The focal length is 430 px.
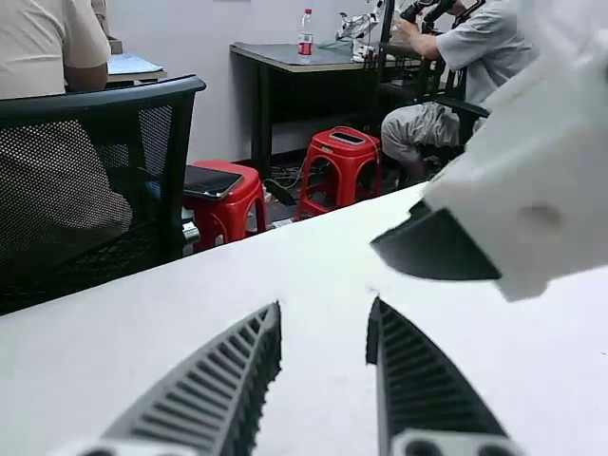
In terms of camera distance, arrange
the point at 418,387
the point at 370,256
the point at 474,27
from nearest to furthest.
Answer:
1. the point at 418,387
2. the point at 370,256
3. the point at 474,27

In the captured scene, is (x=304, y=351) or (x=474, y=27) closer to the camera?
(x=304, y=351)

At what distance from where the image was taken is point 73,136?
59.1 cm

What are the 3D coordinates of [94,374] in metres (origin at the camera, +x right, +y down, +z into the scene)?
(-0.169, 0.129, 0.368)

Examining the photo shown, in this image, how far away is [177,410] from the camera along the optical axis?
3.23 inches

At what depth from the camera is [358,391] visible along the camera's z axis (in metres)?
0.374

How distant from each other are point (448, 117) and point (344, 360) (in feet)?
4.572

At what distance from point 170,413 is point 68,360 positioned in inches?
13.87

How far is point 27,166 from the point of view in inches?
22.15

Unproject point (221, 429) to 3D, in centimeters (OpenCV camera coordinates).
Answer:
(-1.3, 3.8, 7.9)

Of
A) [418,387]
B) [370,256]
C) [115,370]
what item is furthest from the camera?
[370,256]

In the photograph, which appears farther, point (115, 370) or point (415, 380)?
point (115, 370)

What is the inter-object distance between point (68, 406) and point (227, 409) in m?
0.330

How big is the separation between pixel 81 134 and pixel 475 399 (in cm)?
63.0

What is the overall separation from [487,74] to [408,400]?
1.679 metres

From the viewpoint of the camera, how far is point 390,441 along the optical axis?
74mm

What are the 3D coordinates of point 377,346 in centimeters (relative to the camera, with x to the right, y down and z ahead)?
(2.1, 3.1, 10.7)

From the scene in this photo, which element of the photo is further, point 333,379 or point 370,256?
point 370,256

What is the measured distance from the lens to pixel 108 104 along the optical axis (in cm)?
59.7

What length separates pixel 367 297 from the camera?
0.470 m

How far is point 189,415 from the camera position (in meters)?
0.081

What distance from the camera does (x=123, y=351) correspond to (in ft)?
1.265
